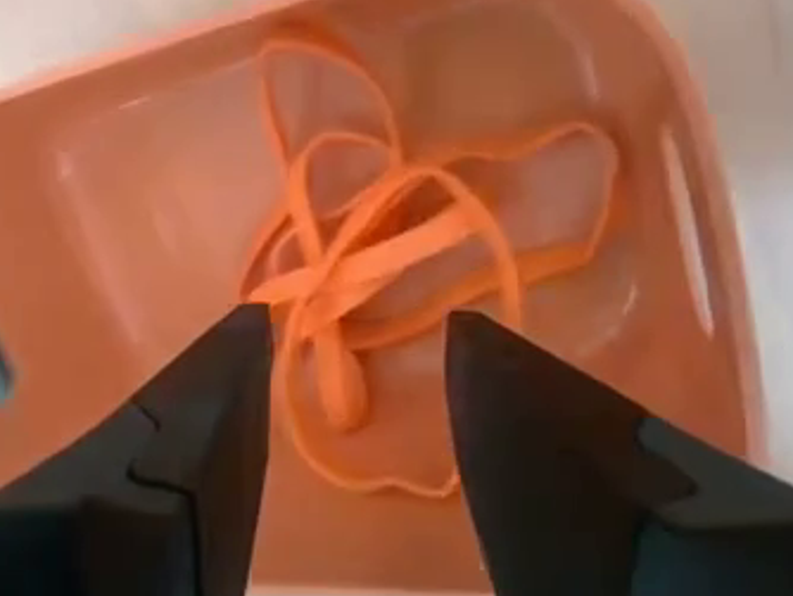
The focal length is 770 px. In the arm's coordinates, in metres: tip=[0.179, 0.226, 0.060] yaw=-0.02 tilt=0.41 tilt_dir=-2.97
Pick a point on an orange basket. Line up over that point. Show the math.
Orange basket: pixel (127, 224)
Where the gripper would land: (443, 207)
Gap right in the picture ~ -0.083 m
Gap up in the picture ~ -0.025 m
Picture right, in the arm's axes = (cos(yaw), sin(yaw)) = (cos(-0.02), sin(-0.02)) = (1.000, -0.020)
Picture up, in the arm's axes = (-sin(yaw), cos(yaw)) = (0.020, 1.000)
Move = gap right * picture right + gap up * picture up = -0.083 * (1.000, -0.020) + (-0.025) * (0.020, 1.000) = (-0.084, -0.023) m
New position = tip + move = (0.179, 0.226) + (-0.084, -0.023) = (0.095, 0.203) m
Length of the move = sqrt((-0.084)**2 + (-0.023)**2) = 0.087 m
Lined up already (within 0.02 m)? 0.087 >= 0.02, so no
